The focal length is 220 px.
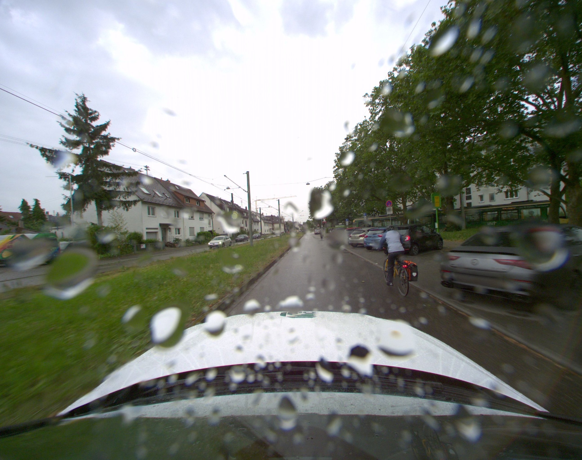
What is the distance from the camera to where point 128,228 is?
2807 cm

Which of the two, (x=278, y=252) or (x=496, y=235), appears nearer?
(x=496, y=235)

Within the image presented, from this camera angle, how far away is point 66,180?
19.3 metres

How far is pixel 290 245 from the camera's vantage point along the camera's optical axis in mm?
21193

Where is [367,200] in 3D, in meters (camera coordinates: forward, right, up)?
(36.95, 12.27, 4.78)

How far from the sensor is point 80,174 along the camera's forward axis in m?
19.8

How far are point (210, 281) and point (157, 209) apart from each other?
101 ft

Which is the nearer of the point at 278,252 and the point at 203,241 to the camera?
the point at 278,252

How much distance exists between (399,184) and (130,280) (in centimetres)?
3524

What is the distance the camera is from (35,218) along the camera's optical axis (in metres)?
64.2

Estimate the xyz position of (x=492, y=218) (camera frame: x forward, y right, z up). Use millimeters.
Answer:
(28610, 25908, 1277)

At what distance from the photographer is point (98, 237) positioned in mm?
21161

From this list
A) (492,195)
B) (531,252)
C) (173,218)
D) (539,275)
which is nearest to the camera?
(539,275)

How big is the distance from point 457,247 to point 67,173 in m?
28.8

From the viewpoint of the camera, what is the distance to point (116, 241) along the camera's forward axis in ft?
68.9

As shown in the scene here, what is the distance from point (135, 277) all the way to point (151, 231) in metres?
27.5

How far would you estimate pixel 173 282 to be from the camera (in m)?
5.96

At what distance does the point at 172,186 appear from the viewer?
1628 inches

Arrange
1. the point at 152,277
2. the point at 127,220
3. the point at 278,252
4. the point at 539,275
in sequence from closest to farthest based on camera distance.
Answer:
the point at 539,275
the point at 152,277
the point at 278,252
the point at 127,220

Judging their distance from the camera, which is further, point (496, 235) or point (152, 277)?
point (152, 277)

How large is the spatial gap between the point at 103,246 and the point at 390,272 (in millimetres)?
25822

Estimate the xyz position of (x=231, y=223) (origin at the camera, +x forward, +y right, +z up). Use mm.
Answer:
(60091, -17512, 1380)

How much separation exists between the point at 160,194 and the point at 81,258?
17429mm
